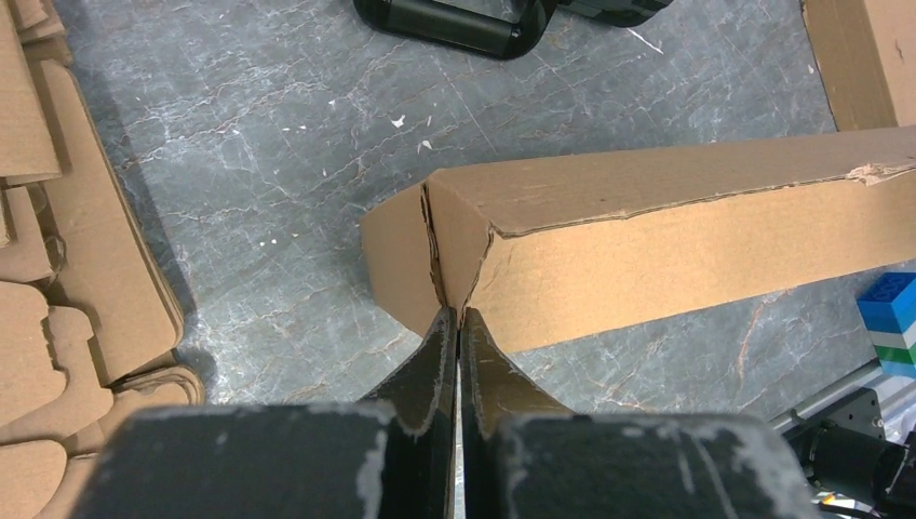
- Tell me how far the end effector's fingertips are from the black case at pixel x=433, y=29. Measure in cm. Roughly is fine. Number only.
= 25
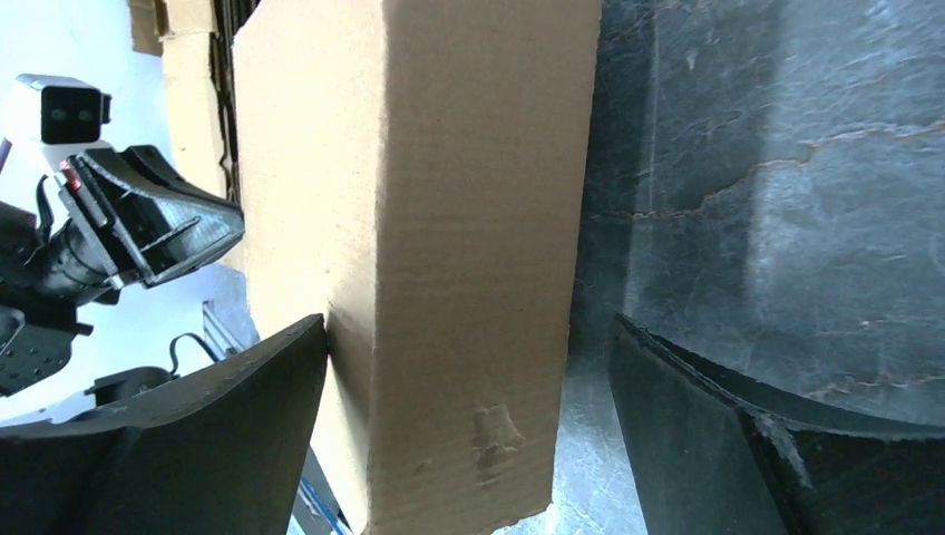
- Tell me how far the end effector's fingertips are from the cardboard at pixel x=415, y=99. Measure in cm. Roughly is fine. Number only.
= 7
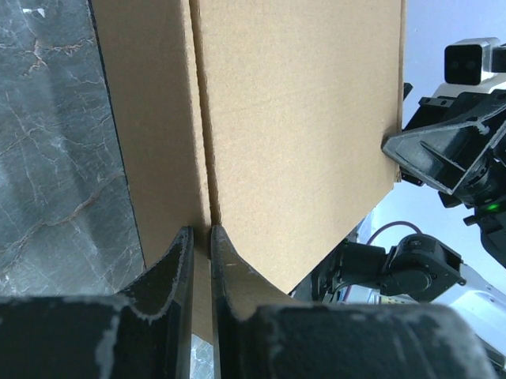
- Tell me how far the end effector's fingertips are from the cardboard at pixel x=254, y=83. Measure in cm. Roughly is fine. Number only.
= 7
